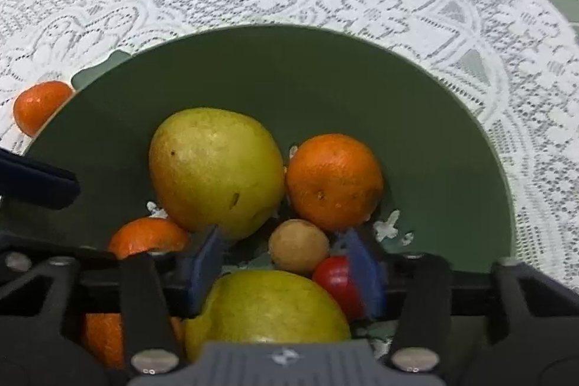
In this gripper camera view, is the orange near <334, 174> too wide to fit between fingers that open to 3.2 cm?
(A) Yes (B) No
(A)
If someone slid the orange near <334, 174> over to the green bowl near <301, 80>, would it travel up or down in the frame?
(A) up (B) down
(A)
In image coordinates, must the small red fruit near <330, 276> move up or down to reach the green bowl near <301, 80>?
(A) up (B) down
(A)
